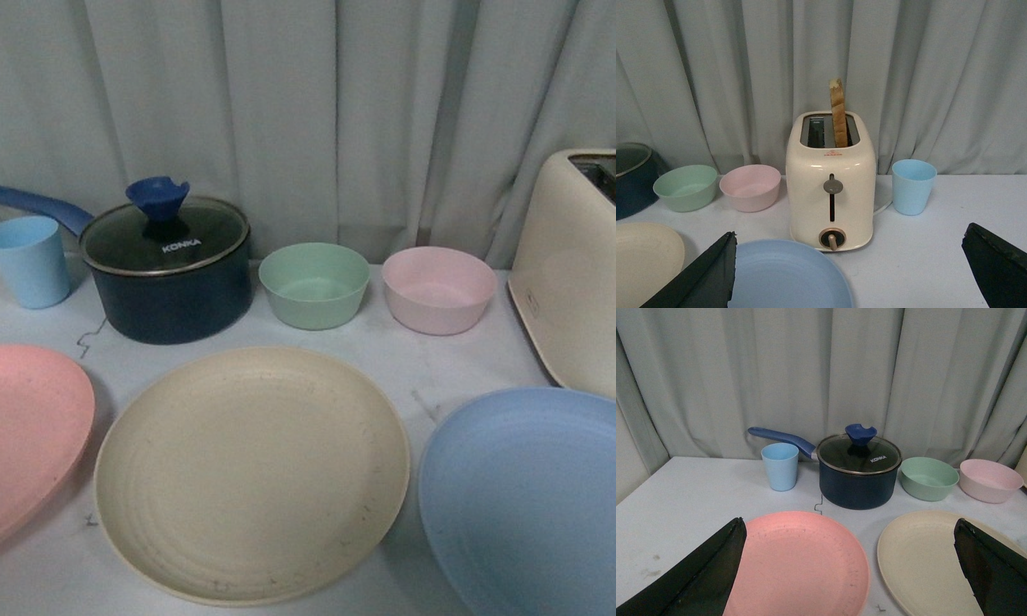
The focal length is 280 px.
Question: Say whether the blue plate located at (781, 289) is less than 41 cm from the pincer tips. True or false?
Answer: True

